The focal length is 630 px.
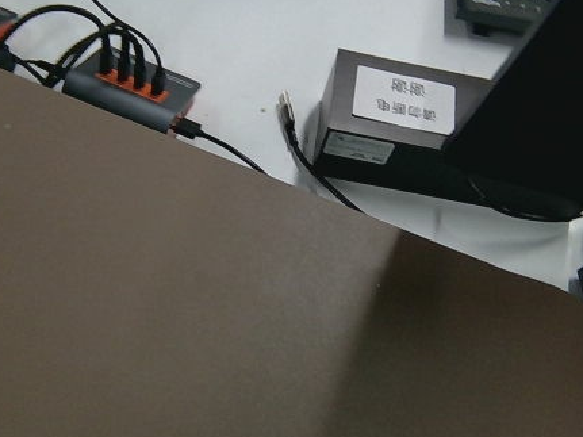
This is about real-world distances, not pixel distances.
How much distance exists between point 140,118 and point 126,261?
17.2 cm

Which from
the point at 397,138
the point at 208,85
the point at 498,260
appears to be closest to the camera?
the point at 397,138

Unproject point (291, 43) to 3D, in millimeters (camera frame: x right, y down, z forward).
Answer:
(0, -161, 573)

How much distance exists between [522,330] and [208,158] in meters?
0.215

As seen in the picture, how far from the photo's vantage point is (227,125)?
20.73 inches

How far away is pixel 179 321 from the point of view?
344 millimetres

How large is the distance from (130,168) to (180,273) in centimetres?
7.5

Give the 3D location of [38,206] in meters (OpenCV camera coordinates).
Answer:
(-0.146, -0.007, 0.360)

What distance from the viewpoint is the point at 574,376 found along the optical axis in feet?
1.195

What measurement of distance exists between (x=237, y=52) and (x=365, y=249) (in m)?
0.266

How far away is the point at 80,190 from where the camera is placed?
368 millimetres

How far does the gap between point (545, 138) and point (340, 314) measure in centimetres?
14.8

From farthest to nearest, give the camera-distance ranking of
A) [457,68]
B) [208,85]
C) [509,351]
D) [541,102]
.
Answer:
[457,68] > [208,85] > [509,351] > [541,102]

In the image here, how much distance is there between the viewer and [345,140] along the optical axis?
1.537ft

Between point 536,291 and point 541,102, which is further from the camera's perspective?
point 536,291

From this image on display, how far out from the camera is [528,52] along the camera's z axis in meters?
0.284

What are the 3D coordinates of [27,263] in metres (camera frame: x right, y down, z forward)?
(-0.145, 0.025, 0.345)

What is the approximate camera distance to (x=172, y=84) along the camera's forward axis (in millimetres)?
507

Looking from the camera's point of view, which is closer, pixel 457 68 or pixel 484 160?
pixel 484 160

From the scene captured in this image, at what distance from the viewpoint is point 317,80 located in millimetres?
559

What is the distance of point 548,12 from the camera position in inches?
10.41

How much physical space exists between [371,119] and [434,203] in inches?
4.04
